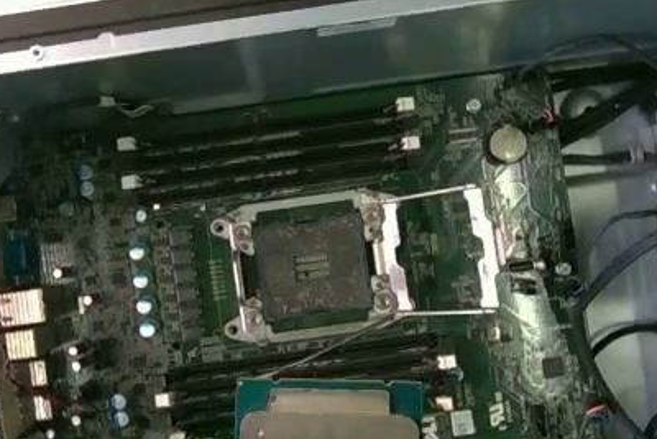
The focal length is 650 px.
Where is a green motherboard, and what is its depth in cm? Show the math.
Location: (214, 245)
Opposite edges: (76, 349), (562, 307)
Apparent size = √((562 − 76)² + (349 − 307)²) = 488 px
Actual size ≈ 26.2 cm
Distance from the camera = focal length × actual size ÷ apparent size = 650 × 26.2 ÷ 488 = 34.9 cm
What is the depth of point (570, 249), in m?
0.350
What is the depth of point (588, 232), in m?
0.365
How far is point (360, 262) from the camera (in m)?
0.349
